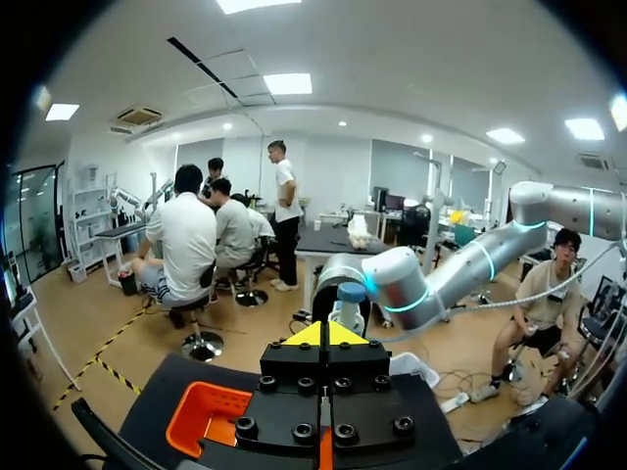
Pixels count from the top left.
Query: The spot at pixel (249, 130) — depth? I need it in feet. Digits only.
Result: 13.2
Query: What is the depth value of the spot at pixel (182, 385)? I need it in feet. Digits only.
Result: 1.0
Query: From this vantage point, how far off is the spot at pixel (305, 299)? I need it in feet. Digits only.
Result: 5.4
